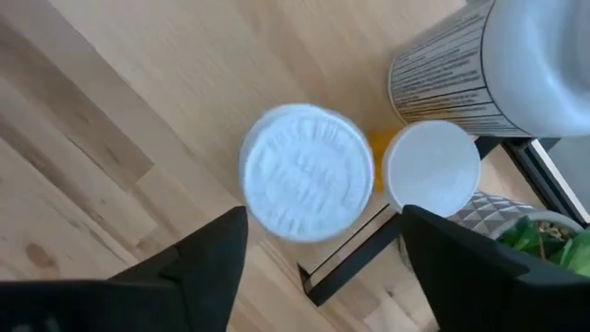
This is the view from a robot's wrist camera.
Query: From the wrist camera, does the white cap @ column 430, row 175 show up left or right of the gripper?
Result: right
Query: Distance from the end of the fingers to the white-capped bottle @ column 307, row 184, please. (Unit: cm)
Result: 1.9 centimeters
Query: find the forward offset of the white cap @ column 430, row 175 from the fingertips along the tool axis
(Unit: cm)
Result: 1.9 centimeters
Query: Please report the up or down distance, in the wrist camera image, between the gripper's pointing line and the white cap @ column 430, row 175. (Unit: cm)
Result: 0.9 centimeters up
